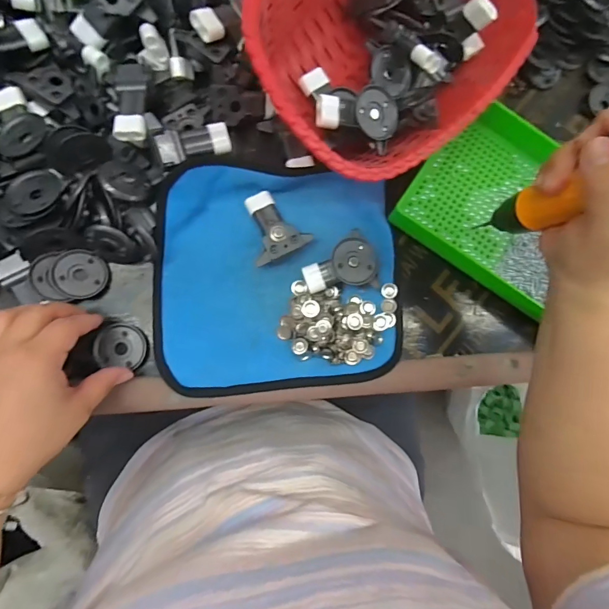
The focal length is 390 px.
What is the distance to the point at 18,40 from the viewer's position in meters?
0.327

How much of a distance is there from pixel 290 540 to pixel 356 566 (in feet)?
0.153

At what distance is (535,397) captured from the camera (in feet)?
0.977

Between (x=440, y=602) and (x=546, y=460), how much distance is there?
134 millimetres

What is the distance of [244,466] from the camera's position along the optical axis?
0.342 metres

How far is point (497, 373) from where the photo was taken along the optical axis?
36.6 cm

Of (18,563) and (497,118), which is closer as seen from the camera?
(497,118)

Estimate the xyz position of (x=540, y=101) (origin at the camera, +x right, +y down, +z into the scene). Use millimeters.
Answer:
(257, -221, 425)

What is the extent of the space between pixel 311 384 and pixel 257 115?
10.11 inches

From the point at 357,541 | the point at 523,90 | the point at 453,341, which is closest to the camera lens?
the point at 357,541

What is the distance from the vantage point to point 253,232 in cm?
36.2

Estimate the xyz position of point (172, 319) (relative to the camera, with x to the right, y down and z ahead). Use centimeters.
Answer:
(-11.7, 1.4, 34.9)

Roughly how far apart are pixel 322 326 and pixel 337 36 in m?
0.265

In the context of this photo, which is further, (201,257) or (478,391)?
(478,391)

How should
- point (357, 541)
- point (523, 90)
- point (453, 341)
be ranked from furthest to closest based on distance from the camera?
point (523, 90), point (453, 341), point (357, 541)

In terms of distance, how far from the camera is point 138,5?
0.316 meters

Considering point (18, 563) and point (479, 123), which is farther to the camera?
point (18, 563)

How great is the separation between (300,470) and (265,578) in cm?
10.8

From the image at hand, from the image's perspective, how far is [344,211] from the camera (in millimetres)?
369

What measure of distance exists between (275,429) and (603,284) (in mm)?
300

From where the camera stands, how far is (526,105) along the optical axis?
420 mm

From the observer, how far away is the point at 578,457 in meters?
0.272

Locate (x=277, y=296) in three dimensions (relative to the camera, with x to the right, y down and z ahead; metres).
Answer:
(-0.025, -0.007, 0.362)
